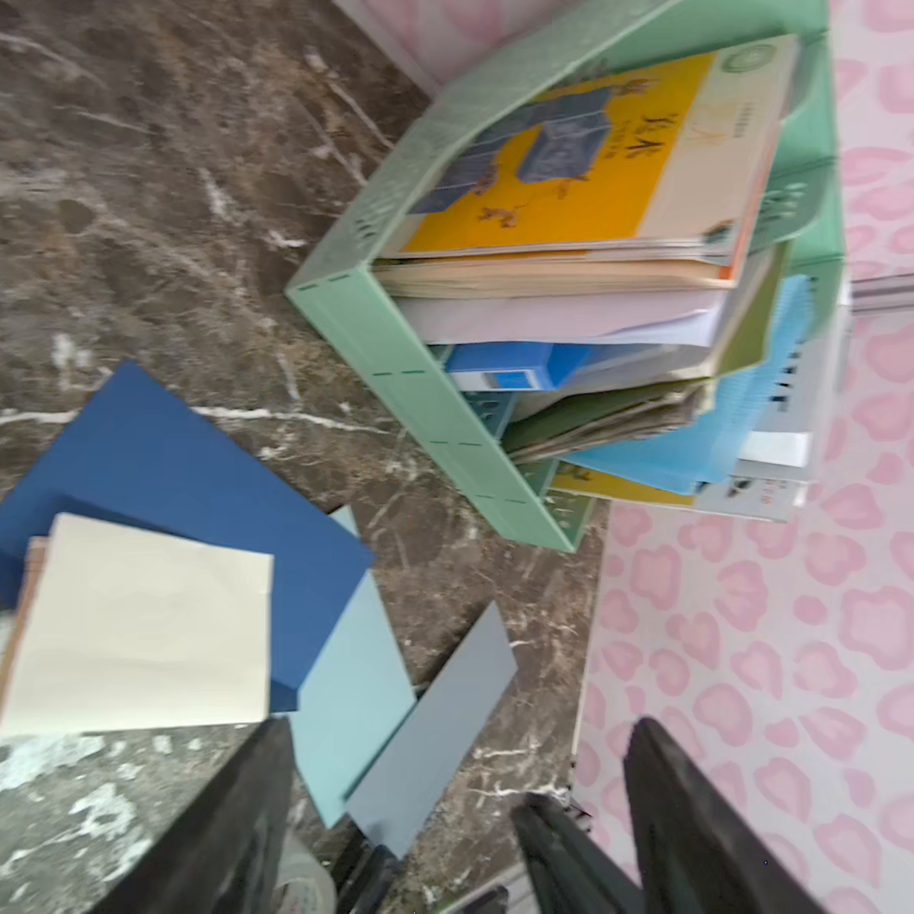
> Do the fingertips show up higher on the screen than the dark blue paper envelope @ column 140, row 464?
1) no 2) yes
1
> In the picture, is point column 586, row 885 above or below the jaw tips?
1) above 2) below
2
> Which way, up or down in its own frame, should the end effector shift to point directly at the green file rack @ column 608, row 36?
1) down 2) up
2
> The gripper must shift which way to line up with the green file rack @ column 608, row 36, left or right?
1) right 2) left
1
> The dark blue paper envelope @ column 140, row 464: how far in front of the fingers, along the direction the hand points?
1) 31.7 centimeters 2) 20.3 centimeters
2
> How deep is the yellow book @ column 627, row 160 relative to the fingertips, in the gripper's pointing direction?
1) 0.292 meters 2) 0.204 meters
1
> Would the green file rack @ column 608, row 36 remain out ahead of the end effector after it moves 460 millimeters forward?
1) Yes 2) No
2
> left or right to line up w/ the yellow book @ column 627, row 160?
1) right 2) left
1
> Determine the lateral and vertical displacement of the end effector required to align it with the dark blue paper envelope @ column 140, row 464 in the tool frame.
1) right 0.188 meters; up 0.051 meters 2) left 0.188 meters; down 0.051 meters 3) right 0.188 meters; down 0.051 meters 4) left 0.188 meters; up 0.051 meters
2
